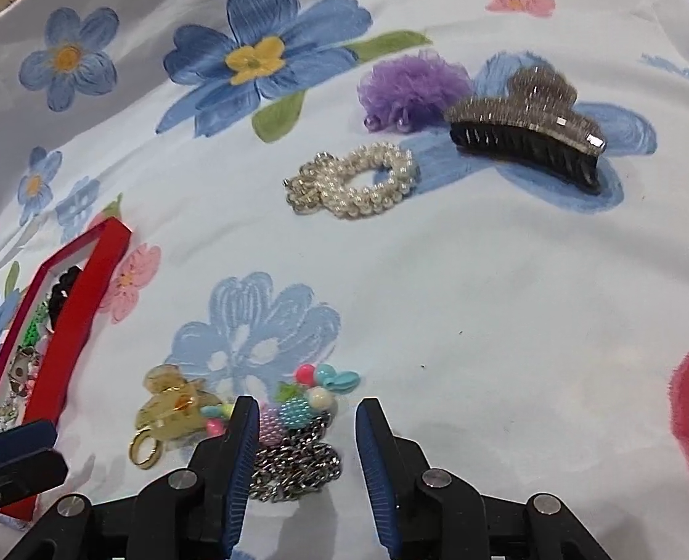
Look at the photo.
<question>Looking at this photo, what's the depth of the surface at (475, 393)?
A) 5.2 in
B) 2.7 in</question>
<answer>A)</answer>
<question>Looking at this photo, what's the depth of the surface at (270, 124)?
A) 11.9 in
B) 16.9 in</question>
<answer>A)</answer>
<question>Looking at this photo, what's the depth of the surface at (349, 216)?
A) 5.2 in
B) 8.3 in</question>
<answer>B)</answer>
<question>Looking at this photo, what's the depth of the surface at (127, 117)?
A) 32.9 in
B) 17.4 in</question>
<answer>B)</answer>
